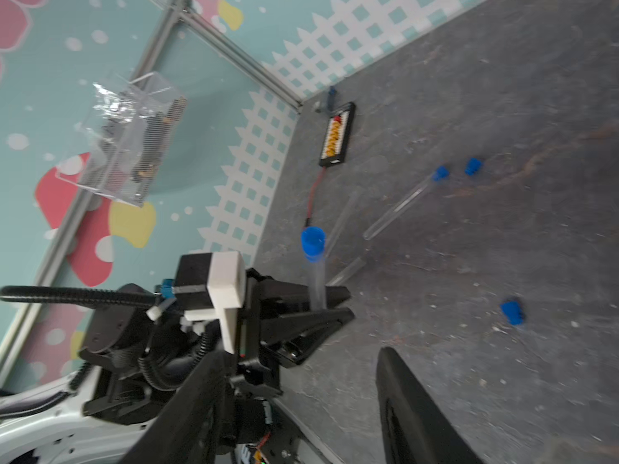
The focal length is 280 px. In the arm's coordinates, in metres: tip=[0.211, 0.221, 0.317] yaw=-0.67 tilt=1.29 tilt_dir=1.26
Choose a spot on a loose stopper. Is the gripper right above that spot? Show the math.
Loose stopper: pixel (473, 166)
Going straight down, the gripper lands at: (563, 423)
Offset right in the image ≈ 0.029 m (measured in the arm's xy plane; from this camera angle, the point appears left of the landing spot)
Offset up in the image ≈ 0.268 m
Image right, in the arm's axes = (cos(yaw), sin(yaw)) = (cos(-0.67), sin(-0.67)) = (0.784, -0.621)
Image up, in the arm's axes = (-sin(yaw), cos(yaw)) = (0.621, 0.784)
Move = offset right · image right + offset up · image up = 0.029 · (0.784, -0.621) + 0.268 · (0.621, 0.784) = (0.189, 0.192) m
New position = tip + move = (0.211, 0.221) + (0.189, 0.192) = (0.400, 0.413) m
Distance to move = √(0.189² + 0.192²) = 0.269 m
Lined up (within 0.02 m)? 0.269 ≥ 0.02, so no
